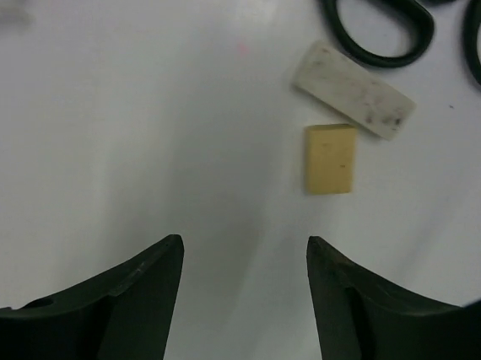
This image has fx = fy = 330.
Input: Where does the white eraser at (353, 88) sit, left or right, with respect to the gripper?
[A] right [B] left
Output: [A]
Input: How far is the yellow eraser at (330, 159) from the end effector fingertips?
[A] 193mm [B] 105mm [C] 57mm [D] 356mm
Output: [C]
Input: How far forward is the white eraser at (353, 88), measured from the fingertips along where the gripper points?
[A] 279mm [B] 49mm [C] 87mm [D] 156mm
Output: [B]
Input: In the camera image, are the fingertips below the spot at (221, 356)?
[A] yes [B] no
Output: [B]
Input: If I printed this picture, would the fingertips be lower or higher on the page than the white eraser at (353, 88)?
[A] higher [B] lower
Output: [B]
